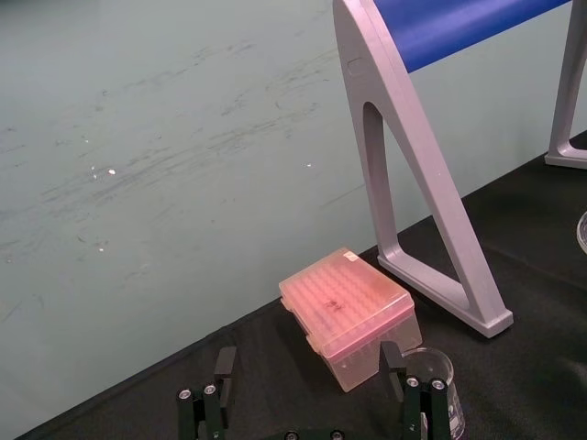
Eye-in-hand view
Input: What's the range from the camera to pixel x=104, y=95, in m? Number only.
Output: 0.572
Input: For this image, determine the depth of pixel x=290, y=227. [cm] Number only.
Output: 72.1
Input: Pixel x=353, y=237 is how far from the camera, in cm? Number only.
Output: 76.1
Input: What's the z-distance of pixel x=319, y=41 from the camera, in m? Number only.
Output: 0.640
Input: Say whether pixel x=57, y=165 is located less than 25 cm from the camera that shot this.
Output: No
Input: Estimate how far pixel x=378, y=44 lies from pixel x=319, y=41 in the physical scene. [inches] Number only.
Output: 17.2
